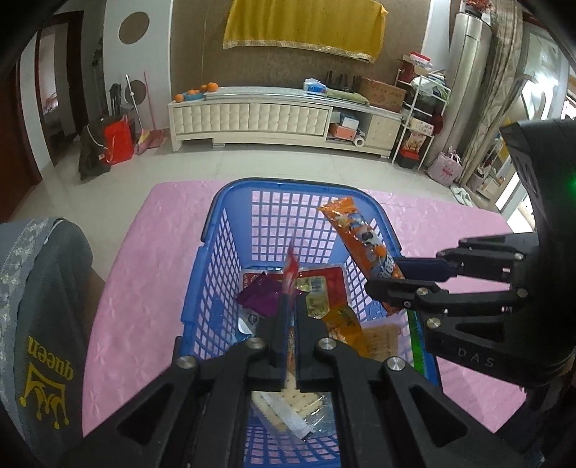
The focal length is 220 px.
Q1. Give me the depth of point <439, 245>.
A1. approx. 36.6 cm

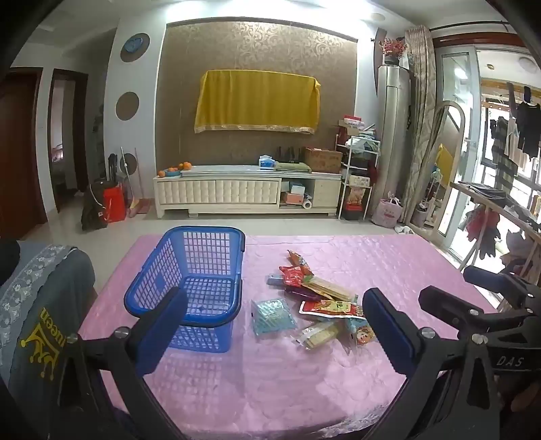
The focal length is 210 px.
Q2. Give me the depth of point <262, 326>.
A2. approx. 35.6 cm

